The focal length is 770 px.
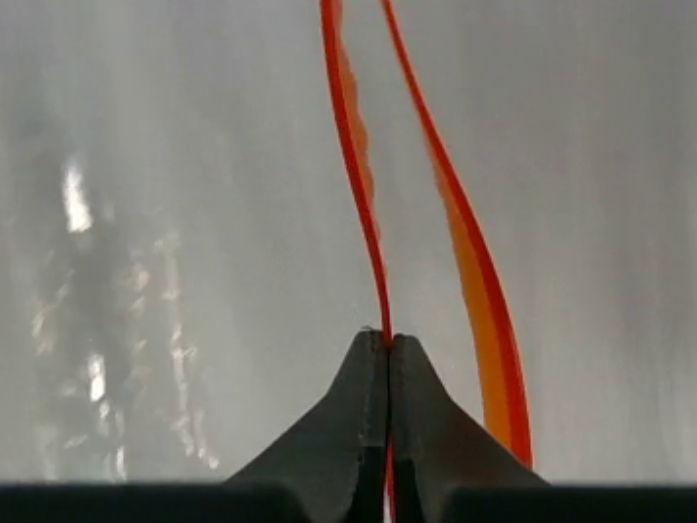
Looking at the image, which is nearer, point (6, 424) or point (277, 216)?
point (277, 216)

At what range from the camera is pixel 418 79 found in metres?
0.249

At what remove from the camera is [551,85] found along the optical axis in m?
0.234

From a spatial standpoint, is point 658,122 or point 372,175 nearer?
point 658,122

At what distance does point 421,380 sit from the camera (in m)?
0.118

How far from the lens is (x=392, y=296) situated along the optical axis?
0.270 meters

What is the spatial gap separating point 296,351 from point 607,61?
149 mm

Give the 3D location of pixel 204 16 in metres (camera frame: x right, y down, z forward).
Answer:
(-0.050, -0.086, 0.272)

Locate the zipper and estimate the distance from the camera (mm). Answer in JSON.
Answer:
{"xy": [351, 108], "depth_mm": 260}

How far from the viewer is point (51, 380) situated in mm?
338

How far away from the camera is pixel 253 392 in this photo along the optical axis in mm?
300

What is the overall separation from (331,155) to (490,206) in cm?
5.8

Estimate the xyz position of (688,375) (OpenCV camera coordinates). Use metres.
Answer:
(0.108, 0.036, 0.238)

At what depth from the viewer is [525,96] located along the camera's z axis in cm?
23.7

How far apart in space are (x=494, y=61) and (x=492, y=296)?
7.7 centimetres

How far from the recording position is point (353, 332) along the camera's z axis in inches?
10.98

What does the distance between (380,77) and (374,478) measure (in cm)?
19.0

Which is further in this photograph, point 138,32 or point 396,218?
point 138,32
